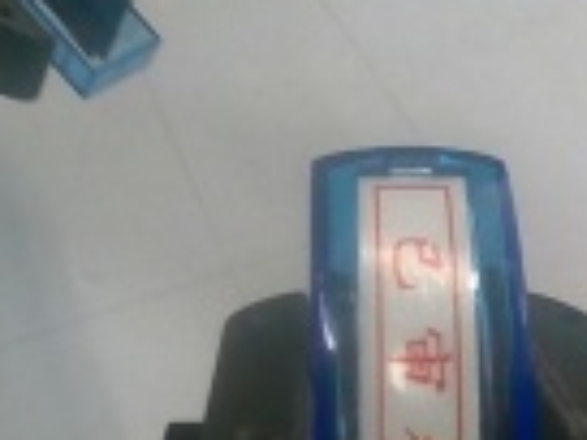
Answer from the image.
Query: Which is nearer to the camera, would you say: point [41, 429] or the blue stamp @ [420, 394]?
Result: the blue stamp @ [420, 394]
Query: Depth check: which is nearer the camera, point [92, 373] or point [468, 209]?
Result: point [468, 209]
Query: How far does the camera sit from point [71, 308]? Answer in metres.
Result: 0.340 m
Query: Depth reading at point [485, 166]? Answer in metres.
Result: 0.101 m
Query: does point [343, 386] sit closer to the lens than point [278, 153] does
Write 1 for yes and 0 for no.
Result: 1
